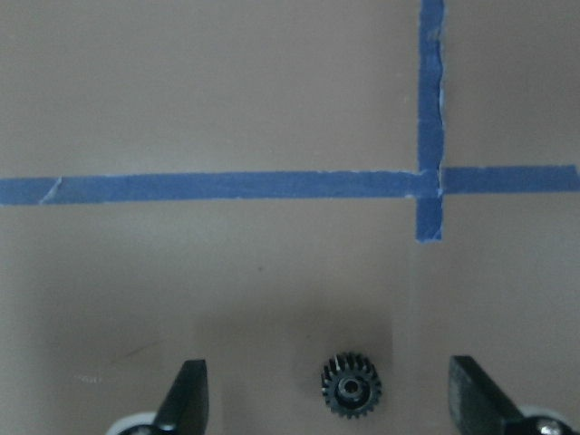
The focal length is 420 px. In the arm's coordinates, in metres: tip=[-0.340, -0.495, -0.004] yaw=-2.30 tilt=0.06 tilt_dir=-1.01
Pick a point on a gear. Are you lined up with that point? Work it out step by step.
Gear: pixel (351, 382)
Where the gripper would land: (325, 369)
Error right in the picture ~ 0.010 m
Error up in the picture ~ -0.005 m
Picture right, in the arm's axes = (cos(yaw), sin(yaw)) = (cos(-2.30), sin(-2.30)) = (-0.666, -0.746)
Picture up, in the arm's axes = (-sin(yaw), cos(yaw)) = (0.746, -0.666)
Move = error right * picture right + error up * picture up = 0.010 * (-0.666, -0.746) + (-0.005) * (0.746, -0.666) = (-0.010, -0.004) m
Goal = tip + move = (-0.340, -0.495) + (-0.010, -0.004) = (-0.350, -0.499) m
Length of the move = sqrt((-0.010)**2 + (-0.004)**2) = 0.011 m
Lined up (within 0.02 m)? 0.011 < 0.02, so yes
